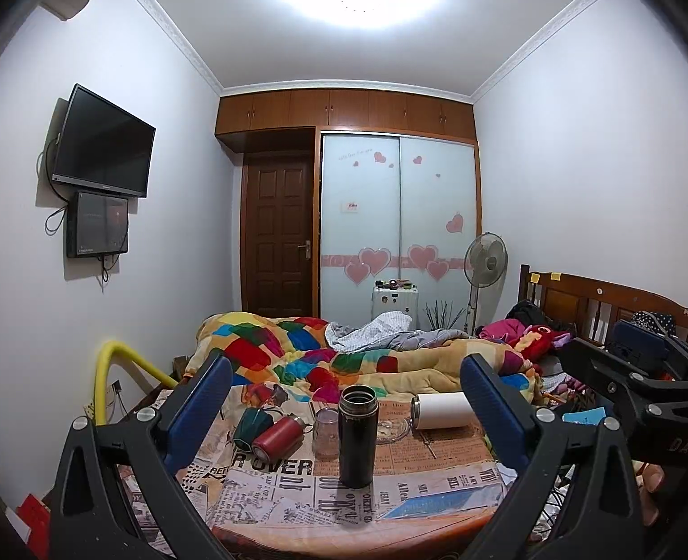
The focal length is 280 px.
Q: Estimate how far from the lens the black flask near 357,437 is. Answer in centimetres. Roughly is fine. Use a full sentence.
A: The distance between the lens and the black flask near 357,437 is 37 cm.
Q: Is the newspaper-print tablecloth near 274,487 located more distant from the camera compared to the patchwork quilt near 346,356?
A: no
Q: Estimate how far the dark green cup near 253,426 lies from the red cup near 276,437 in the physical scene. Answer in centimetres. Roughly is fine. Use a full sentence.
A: The segment joining the red cup near 276,437 and the dark green cup near 253,426 has a length of 6 cm.
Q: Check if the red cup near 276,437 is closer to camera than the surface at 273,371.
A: yes
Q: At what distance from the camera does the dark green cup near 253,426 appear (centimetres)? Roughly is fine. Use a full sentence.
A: Seen from the camera, the dark green cup near 253,426 lies at a depth of 49 cm.
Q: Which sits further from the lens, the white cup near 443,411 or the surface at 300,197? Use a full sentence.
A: Ranking the surface at 300,197 and the white cup near 443,411 by depth, the farther comes out as the surface at 300,197.
